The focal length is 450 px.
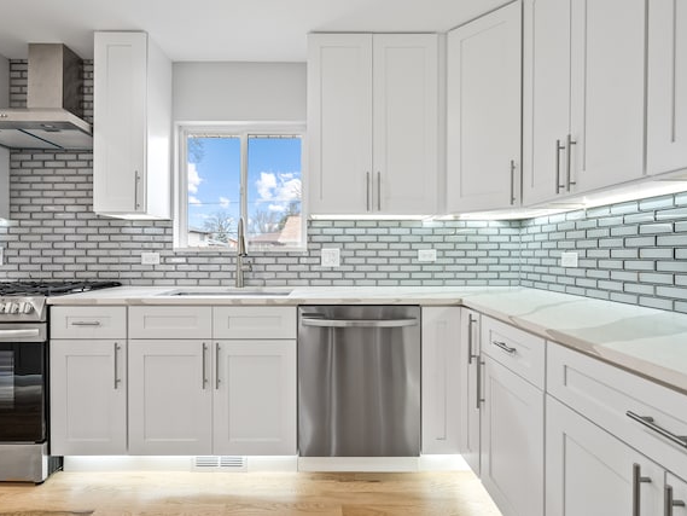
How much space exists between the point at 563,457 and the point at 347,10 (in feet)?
7.55

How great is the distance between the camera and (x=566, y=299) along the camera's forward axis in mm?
2249

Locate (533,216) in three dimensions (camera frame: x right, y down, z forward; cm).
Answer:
(119, -26, 286)

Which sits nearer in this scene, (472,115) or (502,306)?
(502,306)

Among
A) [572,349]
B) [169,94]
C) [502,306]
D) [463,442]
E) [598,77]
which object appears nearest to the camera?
[572,349]

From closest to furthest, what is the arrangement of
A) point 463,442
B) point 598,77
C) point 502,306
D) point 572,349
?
point 572,349 → point 598,77 → point 502,306 → point 463,442

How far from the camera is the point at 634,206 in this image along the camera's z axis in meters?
1.94

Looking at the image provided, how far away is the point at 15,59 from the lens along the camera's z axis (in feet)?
9.82

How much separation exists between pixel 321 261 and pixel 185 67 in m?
1.61

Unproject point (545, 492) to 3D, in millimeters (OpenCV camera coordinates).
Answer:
(661, 769, 1500)

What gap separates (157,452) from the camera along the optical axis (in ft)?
7.93

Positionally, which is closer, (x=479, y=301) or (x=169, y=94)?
(x=479, y=301)

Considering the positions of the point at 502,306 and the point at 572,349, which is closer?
the point at 572,349

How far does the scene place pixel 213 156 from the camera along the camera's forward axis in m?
3.18

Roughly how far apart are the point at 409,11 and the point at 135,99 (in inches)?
65.5

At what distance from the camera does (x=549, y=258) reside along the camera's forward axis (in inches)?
105

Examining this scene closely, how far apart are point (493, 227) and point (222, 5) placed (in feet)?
6.91

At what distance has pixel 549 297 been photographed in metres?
2.33

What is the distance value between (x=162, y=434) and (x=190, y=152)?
72.9 inches

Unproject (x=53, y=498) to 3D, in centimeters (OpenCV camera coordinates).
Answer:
(-145, 120, 223)

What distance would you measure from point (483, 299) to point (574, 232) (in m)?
0.60

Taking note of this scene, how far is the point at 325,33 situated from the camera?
267cm

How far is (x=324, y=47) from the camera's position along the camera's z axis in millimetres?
2668
